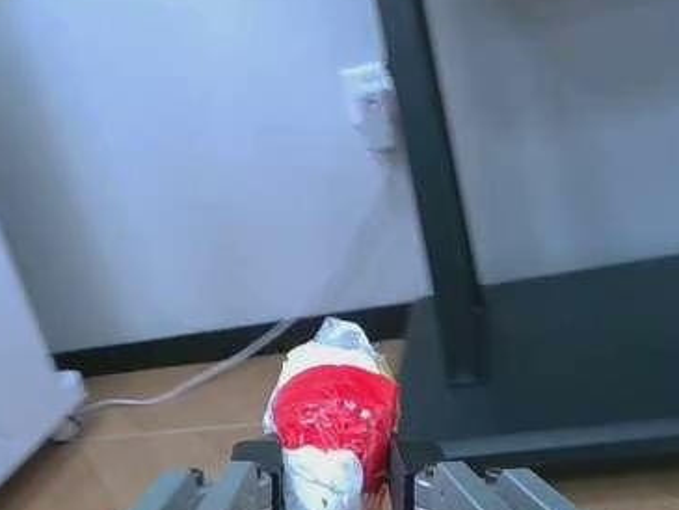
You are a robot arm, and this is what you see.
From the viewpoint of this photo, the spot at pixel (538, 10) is 99.0 centimeters away.
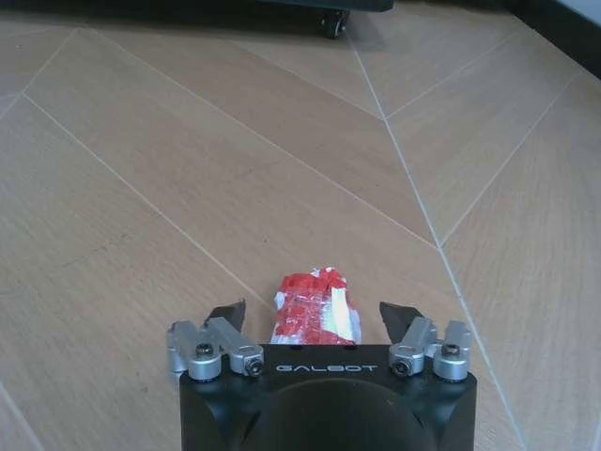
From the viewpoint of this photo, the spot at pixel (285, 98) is 43.9 centimeters away.
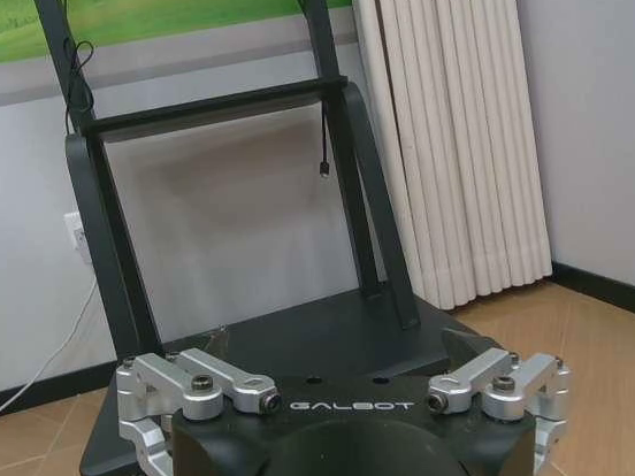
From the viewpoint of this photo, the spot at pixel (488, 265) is 109.6 centimeters away.
